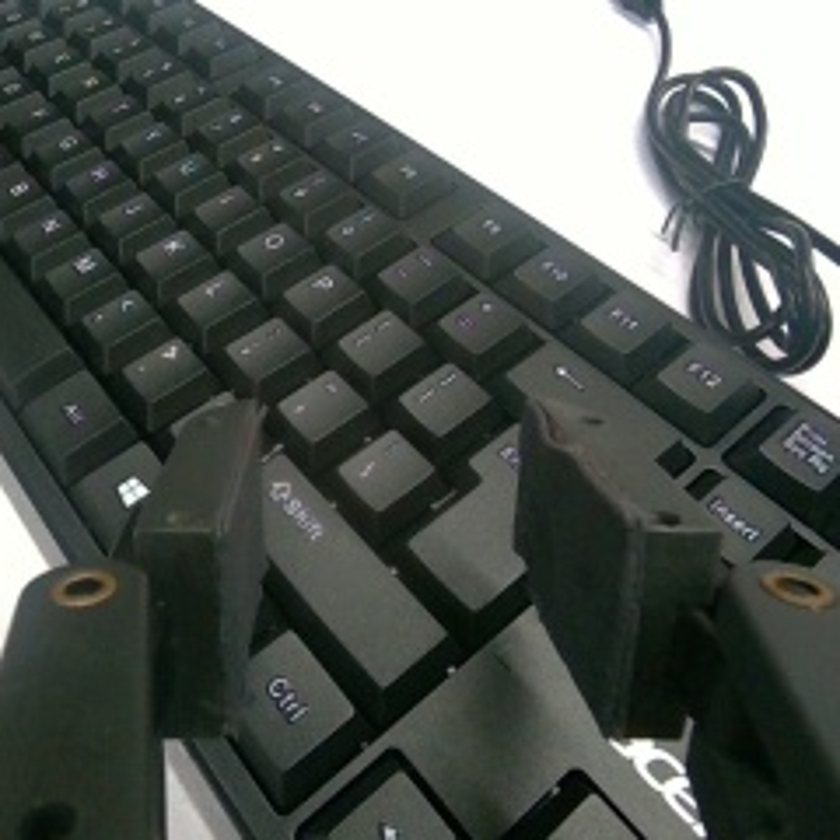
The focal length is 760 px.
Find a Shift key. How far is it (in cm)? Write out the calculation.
Location: (369, 628)
Edges: (295, 624), (373, 554)
Apparent size = sqrt((373 - 295)^2 + (624 - 554)^2) = 105 px
Physical size: about 1.7 cm
Distance from the camera = focal length * physical size / apparent size = 760 * 1.7 / 105 = 12.3 cm
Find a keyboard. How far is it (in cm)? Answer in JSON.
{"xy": [173, 239], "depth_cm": 17.9}
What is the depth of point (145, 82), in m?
0.22
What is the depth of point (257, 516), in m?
0.09
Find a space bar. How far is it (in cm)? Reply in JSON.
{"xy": [19, 344], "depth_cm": 16.5}
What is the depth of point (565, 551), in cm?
8.4
